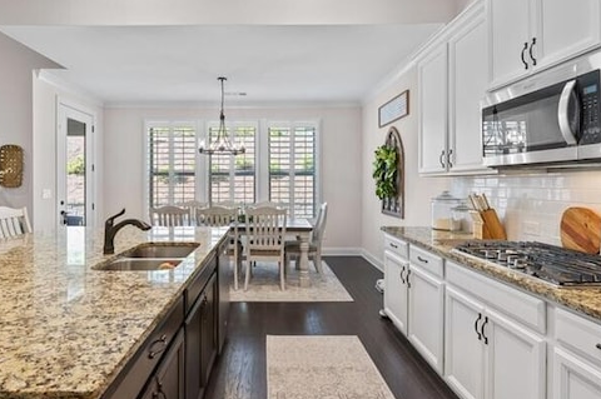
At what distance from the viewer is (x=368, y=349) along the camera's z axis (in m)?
3.22

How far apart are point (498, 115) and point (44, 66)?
486 cm

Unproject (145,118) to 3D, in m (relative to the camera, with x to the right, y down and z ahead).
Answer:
(-2.75, -1.45, 6.71)

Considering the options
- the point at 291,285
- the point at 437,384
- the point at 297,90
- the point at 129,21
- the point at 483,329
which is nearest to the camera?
the point at 483,329

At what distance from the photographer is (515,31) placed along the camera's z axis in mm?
2204

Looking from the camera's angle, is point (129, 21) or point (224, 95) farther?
point (224, 95)

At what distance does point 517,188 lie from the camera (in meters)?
2.76

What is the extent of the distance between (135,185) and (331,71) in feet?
13.2

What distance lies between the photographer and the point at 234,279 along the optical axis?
4888mm

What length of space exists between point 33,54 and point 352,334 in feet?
15.7

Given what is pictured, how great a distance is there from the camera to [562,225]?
232 cm

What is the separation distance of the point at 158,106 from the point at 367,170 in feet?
12.5

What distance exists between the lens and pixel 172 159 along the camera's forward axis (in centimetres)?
681

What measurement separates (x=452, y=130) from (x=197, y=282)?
221 cm

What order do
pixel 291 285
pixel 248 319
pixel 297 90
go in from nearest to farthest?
pixel 248 319, pixel 291 285, pixel 297 90

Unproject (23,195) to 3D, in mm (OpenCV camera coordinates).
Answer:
(-3316, -43, 4431)

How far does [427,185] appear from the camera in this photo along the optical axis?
14.0 ft

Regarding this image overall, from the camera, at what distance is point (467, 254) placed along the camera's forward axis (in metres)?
2.28

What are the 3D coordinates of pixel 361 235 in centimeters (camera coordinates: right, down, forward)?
(104, 63, 709)

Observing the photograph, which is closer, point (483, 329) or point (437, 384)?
point (483, 329)

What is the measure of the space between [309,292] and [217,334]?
83.3 inches

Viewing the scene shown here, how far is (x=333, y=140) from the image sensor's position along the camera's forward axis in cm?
702
